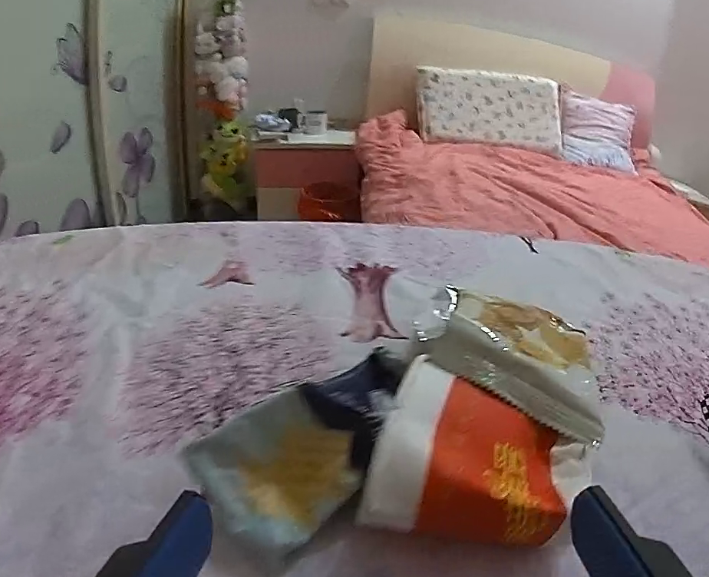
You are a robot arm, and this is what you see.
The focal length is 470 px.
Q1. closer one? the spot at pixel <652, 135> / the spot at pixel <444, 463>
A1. The spot at pixel <444, 463>

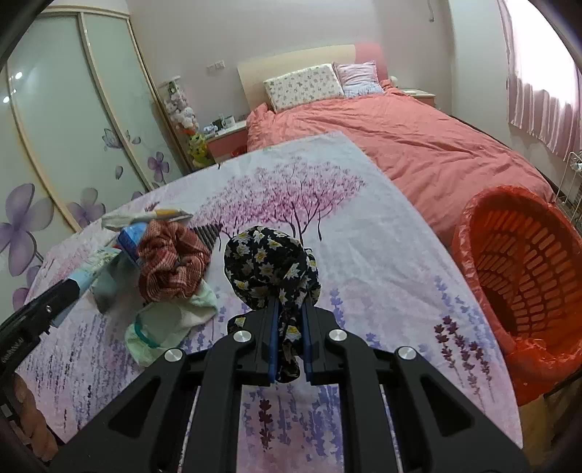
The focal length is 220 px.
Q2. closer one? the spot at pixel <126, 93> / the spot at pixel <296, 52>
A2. The spot at pixel <126, 93>

